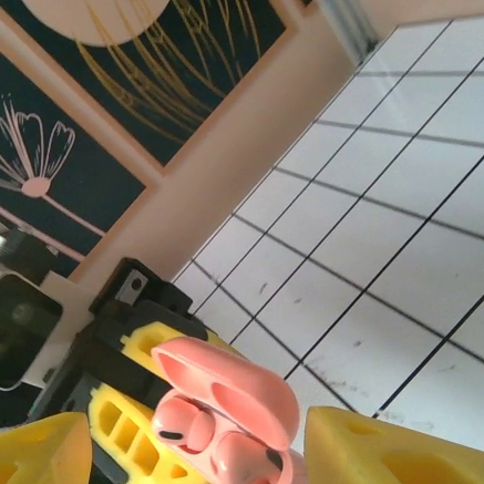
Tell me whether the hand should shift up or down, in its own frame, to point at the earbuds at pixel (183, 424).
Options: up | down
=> down
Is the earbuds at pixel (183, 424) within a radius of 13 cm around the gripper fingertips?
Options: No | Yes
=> Yes
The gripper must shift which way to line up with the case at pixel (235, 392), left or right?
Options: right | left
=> right
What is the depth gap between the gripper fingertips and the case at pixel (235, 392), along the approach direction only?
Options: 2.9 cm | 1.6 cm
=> 2.9 cm
